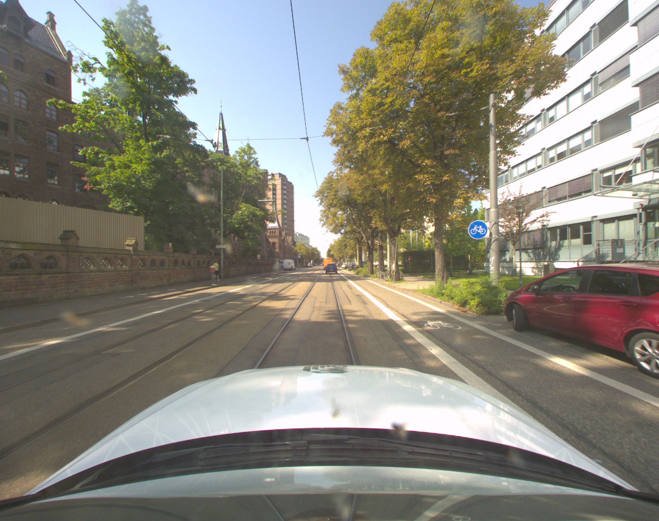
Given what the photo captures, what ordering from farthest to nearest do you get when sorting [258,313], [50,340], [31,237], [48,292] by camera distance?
[31,237] → [48,292] → [258,313] → [50,340]

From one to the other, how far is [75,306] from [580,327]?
14.5 m

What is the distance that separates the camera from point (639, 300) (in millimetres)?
3988

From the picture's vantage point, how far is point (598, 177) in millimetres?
18062

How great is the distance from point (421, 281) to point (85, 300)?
19.9 m

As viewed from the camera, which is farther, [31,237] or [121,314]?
[31,237]

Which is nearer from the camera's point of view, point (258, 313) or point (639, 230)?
point (258, 313)

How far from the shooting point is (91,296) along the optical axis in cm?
1183

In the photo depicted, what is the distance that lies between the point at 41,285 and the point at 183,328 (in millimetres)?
8000

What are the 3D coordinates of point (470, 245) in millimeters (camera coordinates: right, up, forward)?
(11200, 1208, 22042)

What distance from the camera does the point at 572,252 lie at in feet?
65.6

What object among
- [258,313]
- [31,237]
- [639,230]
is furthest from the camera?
[639,230]

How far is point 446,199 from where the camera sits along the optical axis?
12.5 meters

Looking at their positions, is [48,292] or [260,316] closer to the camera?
[260,316]

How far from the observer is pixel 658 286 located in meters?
3.82

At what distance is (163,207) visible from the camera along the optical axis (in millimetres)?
19851

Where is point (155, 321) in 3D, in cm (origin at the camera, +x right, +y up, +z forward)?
(-478, -164, 728)

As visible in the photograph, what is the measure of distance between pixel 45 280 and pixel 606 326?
52.7 feet

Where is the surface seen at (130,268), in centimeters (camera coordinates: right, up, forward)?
(-1066, -45, 1425)

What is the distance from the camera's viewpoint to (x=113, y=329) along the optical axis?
20.9ft

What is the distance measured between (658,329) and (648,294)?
1.64ft

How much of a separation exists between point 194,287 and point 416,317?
1522 centimetres

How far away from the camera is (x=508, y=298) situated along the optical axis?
260 inches
